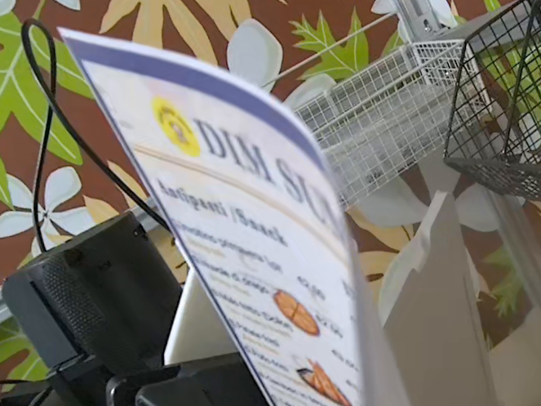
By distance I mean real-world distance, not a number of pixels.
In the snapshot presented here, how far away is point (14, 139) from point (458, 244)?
494 mm

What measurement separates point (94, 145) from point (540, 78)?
0.505 meters

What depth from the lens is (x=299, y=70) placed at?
2.437 feet

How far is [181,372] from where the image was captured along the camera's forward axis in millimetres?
251

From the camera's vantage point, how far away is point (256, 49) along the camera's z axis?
28.95 inches

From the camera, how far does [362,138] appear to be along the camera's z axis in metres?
0.602

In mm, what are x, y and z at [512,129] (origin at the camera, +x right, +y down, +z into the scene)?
(304, -90, 652)

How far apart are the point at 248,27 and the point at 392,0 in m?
0.192

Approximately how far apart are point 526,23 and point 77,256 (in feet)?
1.358

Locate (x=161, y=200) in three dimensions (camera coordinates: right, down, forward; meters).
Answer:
(-0.021, 0.000, 0.132)

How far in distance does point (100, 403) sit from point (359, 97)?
1.652ft

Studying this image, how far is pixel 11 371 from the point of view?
2.386 ft

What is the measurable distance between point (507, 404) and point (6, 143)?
24.97 inches

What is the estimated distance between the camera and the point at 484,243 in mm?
797

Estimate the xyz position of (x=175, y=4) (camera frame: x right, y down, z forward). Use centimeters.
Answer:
(-9.5, -21.0, 72.0)

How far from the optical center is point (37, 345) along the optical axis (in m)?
0.336

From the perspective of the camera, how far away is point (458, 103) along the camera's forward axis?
598 millimetres

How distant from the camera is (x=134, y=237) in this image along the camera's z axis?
329mm
